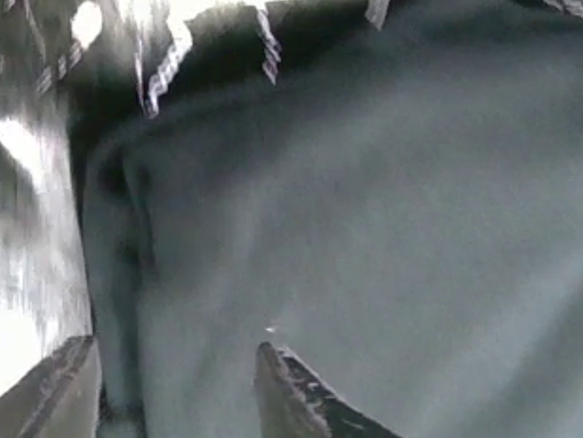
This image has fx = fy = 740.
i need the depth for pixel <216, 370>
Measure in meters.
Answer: 0.182
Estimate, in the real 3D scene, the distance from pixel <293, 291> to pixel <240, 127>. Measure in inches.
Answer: 1.7
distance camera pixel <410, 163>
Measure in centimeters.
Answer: 17.4
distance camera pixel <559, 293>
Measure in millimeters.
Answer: 219
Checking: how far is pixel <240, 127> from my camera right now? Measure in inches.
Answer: 6.3
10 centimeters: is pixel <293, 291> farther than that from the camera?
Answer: Yes.
